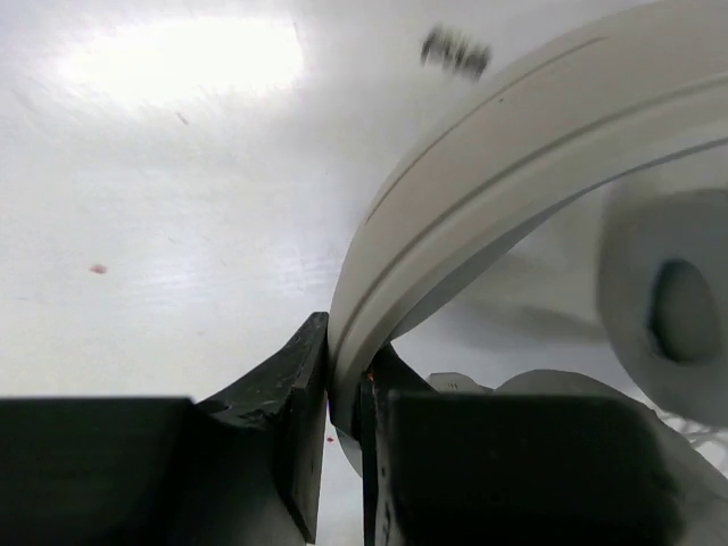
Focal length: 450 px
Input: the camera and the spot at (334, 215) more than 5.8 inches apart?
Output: yes
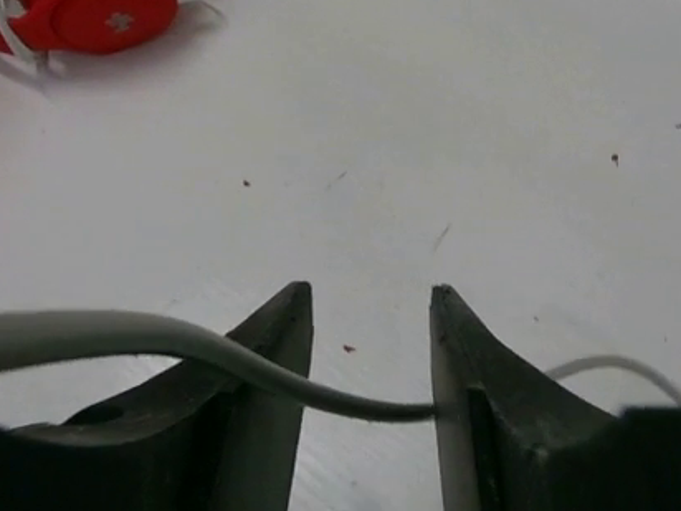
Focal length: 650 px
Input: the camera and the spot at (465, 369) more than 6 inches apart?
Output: no
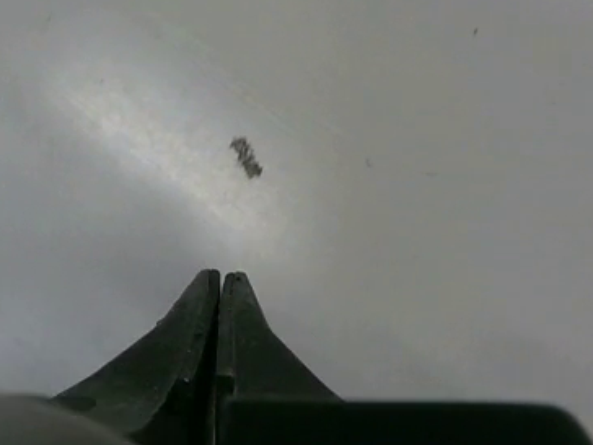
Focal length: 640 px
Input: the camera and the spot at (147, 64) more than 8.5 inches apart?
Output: yes
